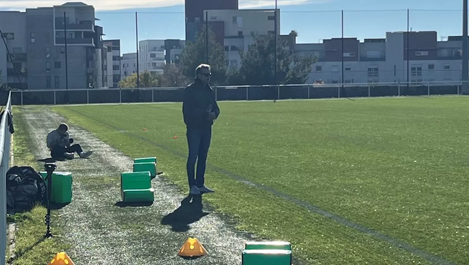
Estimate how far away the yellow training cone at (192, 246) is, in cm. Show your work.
Opposite edges: (177, 253), (207, 253)
True size ~ 28.7 cm
Size in the image = 207 - 177 = 30 px
Focal length ~ 770 px
Depth = focal length * true size / size in the image = 770 * 28.7 / 30 = 736.6 cm
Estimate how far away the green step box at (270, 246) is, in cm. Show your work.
Opposite edges: (245, 245), (291, 245)
True size ~ 39.7 cm
Size in the image = 291 - 245 = 46 px
Depth = focal length * true size / size in the image = 770 * 39.7 / 46 = 664.5 cm
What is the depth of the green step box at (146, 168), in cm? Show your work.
Opposite edges: (132, 170), (156, 170)
True size ~ 39.1 cm
Size in the image = 156 - 132 = 24 px
Depth = focal length * true size / size in the image = 770 * 39.1 / 24 = 1254.5 cm
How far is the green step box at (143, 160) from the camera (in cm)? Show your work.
Opposite edges: (133, 159), (156, 159)
True size ~ 39.4 cm
Size in the image = 156 - 133 = 23 px
Depth = focal length * true size / size in the image = 770 * 39.4 / 23 = 1319.0 cm
